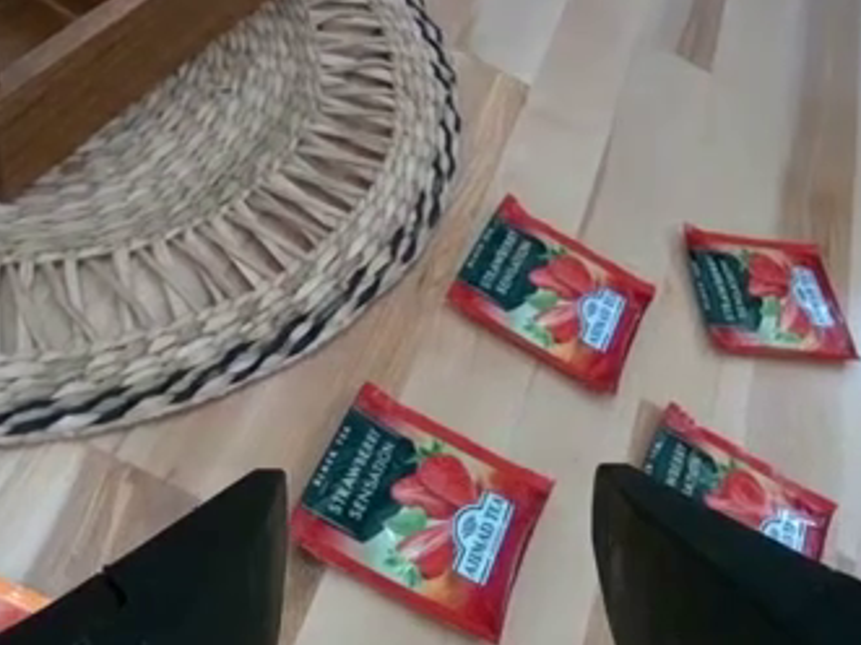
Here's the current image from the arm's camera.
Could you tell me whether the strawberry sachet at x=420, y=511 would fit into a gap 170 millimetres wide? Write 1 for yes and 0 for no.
1

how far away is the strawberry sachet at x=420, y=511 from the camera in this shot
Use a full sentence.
The distance between the lens and the strawberry sachet at x=420, y=511 is 11.0 inches.

